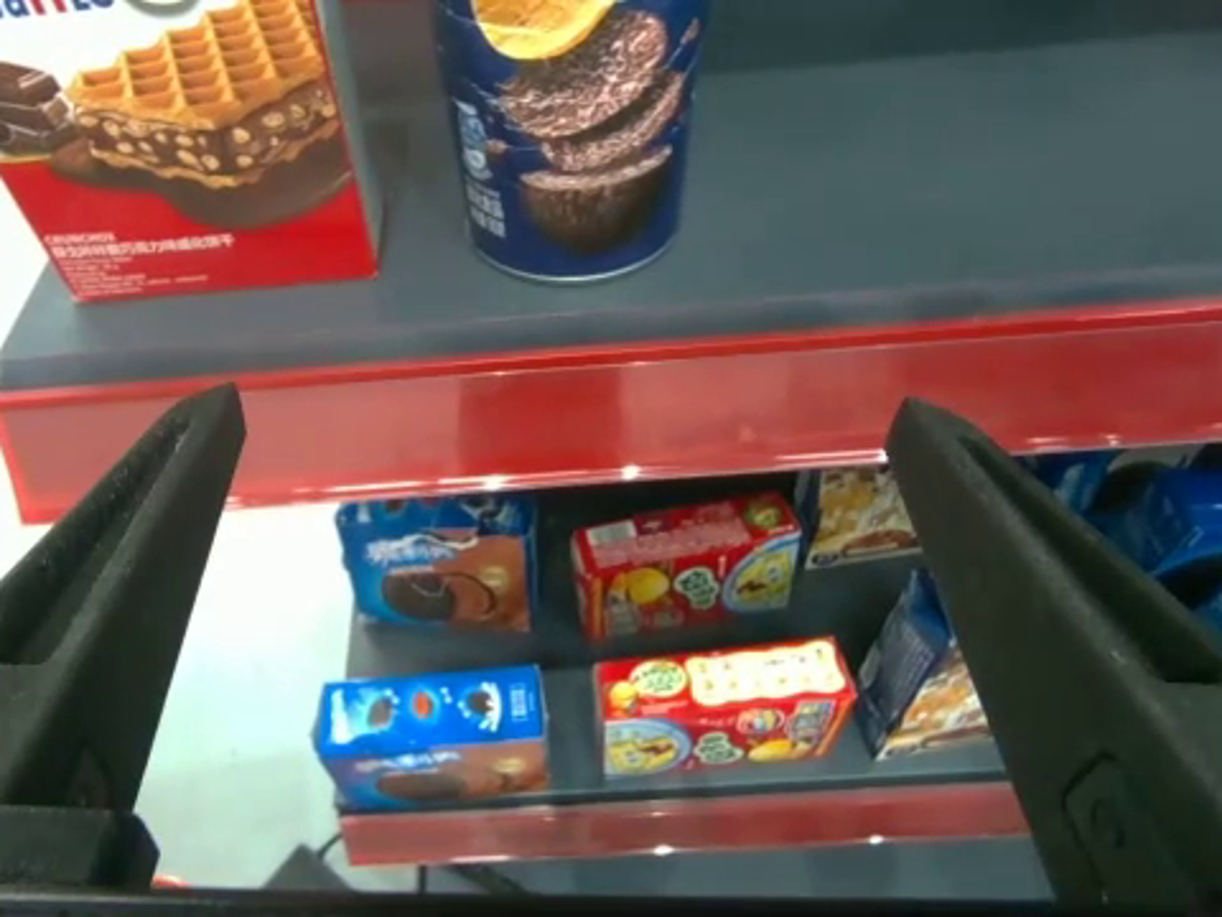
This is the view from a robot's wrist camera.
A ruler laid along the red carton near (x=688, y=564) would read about 144 millimetres.
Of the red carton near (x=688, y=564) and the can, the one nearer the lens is the can.
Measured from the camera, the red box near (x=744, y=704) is 464 millimetres away.
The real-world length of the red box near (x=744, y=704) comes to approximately 142 millimetres.
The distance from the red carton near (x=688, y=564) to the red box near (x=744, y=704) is 100 millimetres.
